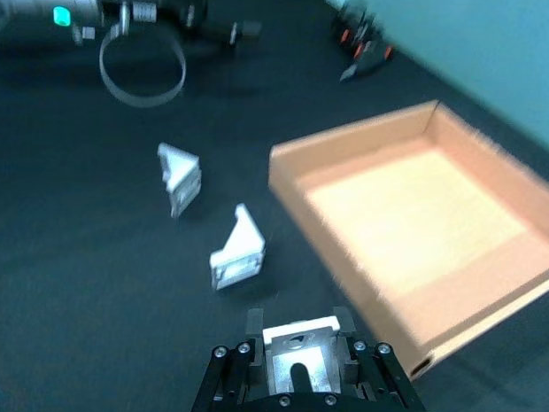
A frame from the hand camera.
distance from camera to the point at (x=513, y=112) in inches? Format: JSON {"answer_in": 27.4}
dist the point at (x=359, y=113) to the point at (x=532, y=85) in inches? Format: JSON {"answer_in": 17.9}
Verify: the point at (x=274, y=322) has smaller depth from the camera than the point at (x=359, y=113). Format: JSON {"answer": true}
